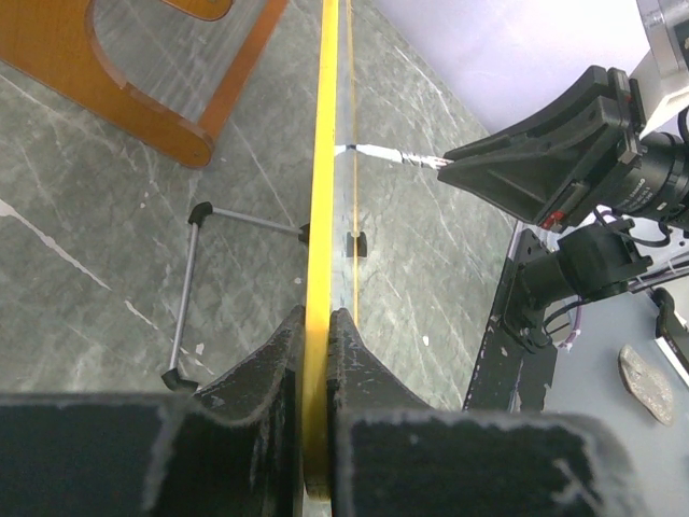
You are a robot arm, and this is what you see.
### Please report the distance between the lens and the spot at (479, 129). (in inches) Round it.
Roughly 29 in from the viewpoint.

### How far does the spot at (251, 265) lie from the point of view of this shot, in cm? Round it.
Its depth is about 39 cm.

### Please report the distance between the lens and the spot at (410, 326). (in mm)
I'd estimate 485 mm.

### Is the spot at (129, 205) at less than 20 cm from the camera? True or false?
false

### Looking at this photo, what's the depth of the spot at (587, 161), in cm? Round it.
Depth: 29 cm.

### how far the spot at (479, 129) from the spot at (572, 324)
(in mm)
approx 332 mm

